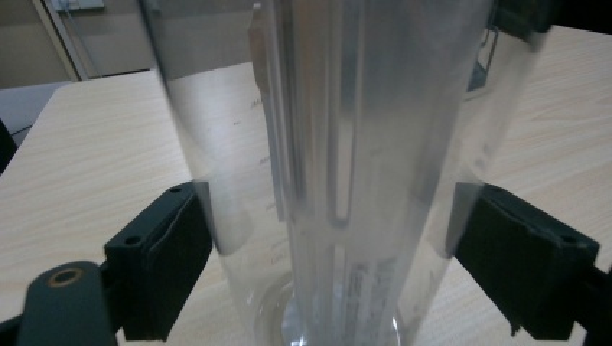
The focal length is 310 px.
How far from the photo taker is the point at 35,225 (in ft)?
0.660

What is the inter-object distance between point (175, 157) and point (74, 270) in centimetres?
21.4

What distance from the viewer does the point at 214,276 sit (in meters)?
0.166

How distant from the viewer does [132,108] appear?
1.125 feet

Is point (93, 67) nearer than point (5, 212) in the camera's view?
No

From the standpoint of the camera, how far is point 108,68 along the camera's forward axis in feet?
4.603

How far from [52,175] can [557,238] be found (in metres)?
0.312

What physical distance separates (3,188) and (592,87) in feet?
1.871

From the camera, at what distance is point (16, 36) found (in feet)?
3.994

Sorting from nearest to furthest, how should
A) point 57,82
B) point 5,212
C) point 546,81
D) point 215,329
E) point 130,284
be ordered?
1. point 130,284
2. point 215,329
3. point 5,212
4. point 546,81
5. point 57,82

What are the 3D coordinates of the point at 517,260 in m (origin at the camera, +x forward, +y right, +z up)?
(0.072, 0.049, -0.020)

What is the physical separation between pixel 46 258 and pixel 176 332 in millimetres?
101

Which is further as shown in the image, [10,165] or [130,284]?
[10,165]

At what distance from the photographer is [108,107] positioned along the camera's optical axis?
34.7 centimetres

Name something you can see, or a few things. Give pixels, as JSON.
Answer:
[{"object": "clear cup", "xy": [339, 179]}]

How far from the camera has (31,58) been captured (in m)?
1.270

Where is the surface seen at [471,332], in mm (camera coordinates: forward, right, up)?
(139, 74, -71)

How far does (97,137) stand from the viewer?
292mm
